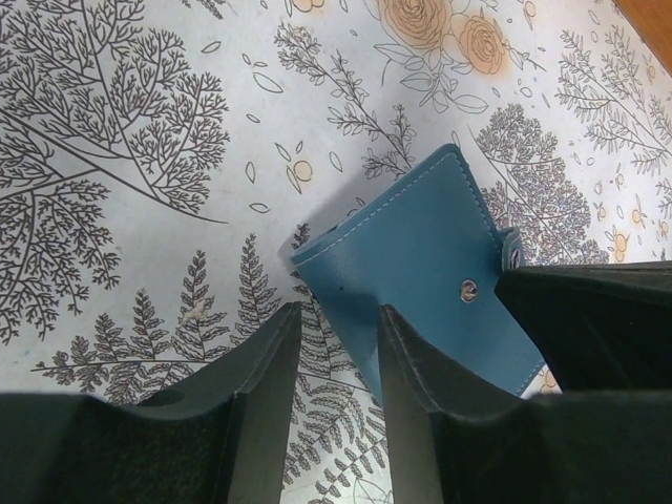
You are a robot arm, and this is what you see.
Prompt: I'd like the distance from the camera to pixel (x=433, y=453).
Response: 6.3 cm.

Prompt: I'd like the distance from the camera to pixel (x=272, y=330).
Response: 11.6 cm.

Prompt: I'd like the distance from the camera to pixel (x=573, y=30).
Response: 24.3 cm.

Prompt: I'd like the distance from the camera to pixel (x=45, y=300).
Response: 12.3 cm.

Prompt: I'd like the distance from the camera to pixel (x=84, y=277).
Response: 12.8 cm.

